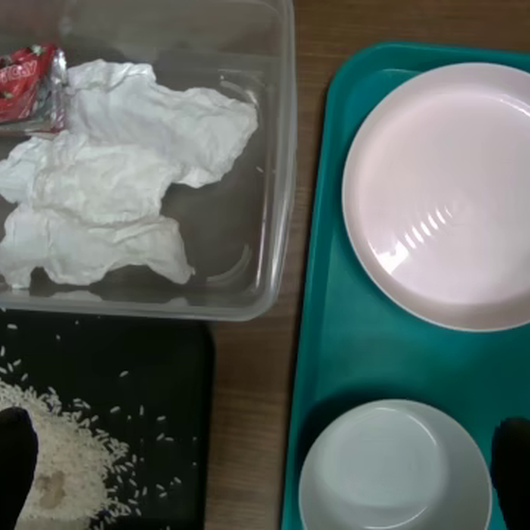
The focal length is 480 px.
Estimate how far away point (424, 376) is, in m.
0.347
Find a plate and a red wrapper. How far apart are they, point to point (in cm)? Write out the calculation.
Plate: pixel (479, 205), depth ≈ 34.7 cm
Red wrapper: pixel (5, 97), depth ≈ 31.7 cm
Gap across the image ≈ 33.6 cm
Depth gap = 34.7 − 31.7 = 3.0 cm
Distance = √(gap across the image² + depth gap²) = √(33.6² + 3.0²) = 33.7 cm
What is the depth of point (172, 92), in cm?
34.0
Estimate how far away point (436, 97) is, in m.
0.341
